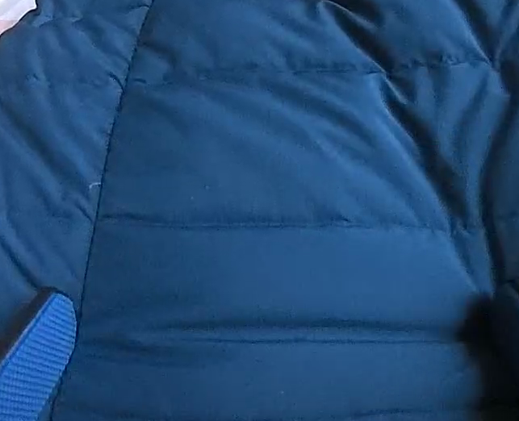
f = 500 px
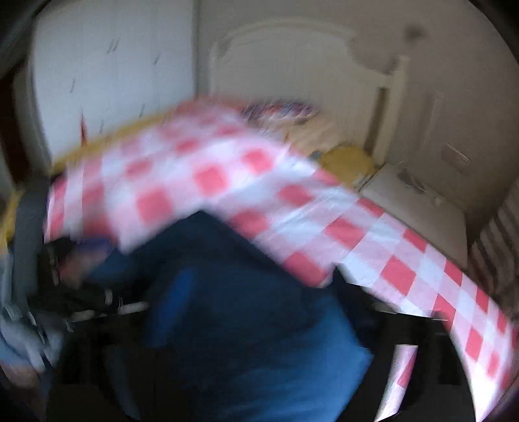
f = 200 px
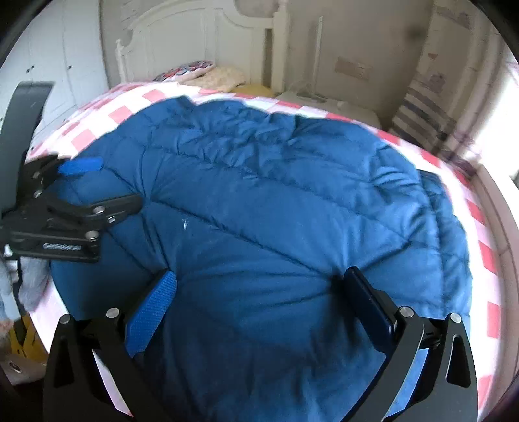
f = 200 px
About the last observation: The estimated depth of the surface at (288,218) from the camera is 4.8 inches.
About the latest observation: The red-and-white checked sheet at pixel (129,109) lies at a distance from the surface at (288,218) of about 19.1 inches.
